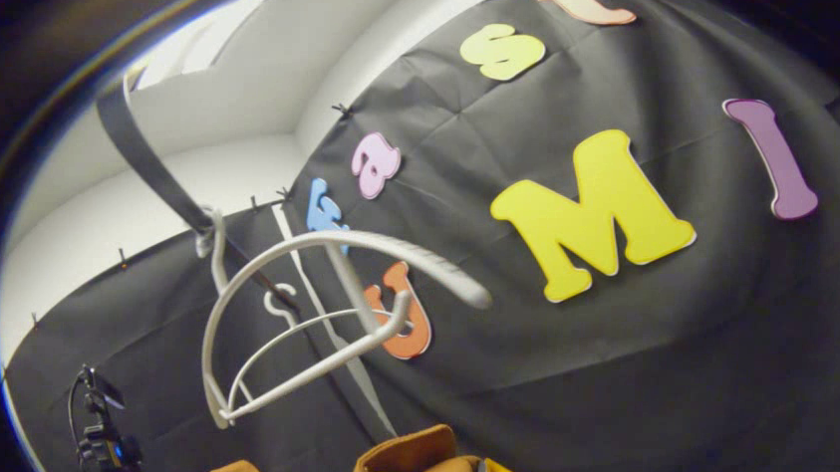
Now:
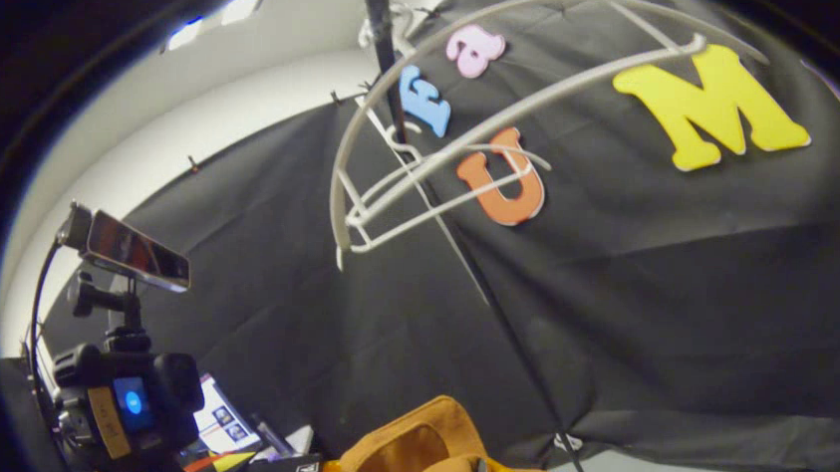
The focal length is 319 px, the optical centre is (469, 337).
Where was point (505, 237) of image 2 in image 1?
[402, 370]
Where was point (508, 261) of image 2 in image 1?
[407, 392]
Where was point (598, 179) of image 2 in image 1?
[476, 317]
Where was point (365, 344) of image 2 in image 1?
[279, 462]
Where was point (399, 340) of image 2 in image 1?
[310, 461]
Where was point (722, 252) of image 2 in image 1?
[602, 376]
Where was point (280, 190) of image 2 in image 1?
[202, 305]
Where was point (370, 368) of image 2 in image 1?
out of view
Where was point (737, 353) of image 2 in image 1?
[634, 460]
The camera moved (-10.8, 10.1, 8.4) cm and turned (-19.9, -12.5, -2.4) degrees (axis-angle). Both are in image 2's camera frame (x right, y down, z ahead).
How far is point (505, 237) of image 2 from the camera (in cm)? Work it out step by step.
Match in image 1: (402, 370)
Lens distortion: too large to triangulate
Depth ≈ 91.1 cm
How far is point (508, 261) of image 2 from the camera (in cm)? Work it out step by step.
Match in image 1: (407, 392)
Lens distortion: too large to triangulate
Depth ≈ 96.0 cm
